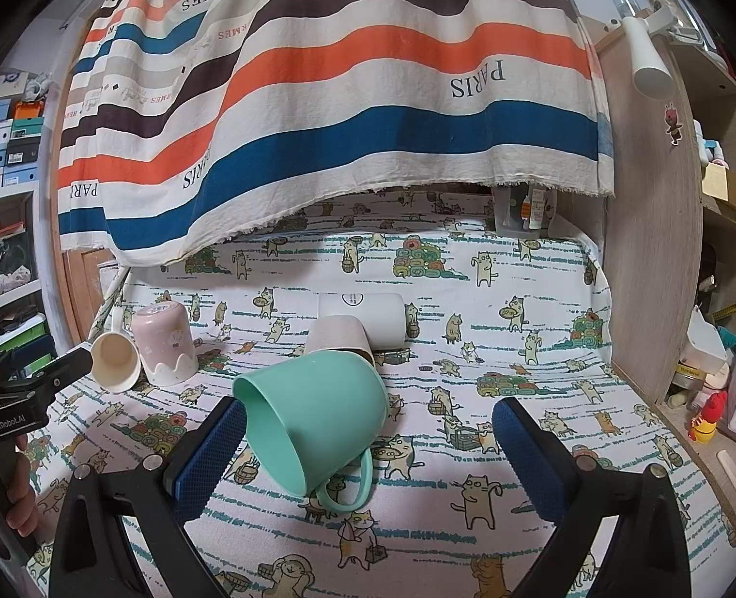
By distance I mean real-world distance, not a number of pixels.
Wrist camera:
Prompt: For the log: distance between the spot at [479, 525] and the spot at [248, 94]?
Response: ~516 mm

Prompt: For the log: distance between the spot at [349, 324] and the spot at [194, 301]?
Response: ~353 mm

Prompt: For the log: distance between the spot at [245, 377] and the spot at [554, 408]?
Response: ~292 mm

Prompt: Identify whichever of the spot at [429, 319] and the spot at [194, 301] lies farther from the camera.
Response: The spot at [194, 301]

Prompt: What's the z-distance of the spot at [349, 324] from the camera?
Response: ~334 mm

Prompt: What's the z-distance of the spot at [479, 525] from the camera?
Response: ~144 mm

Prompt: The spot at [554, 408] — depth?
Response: ~253 mm

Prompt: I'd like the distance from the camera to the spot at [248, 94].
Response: ~311 mm

